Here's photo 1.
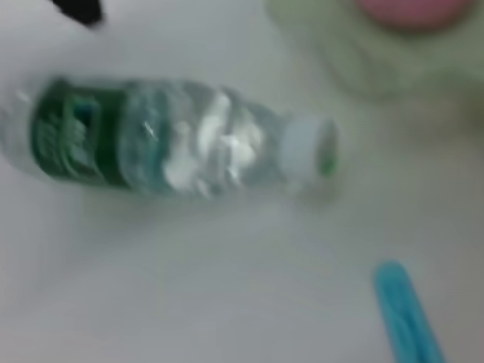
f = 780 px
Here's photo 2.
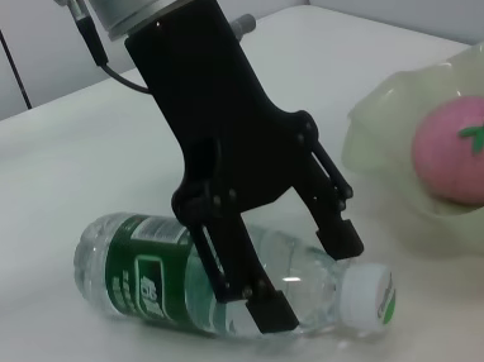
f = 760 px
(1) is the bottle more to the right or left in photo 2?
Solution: Left
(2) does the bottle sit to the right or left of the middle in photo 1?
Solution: Left
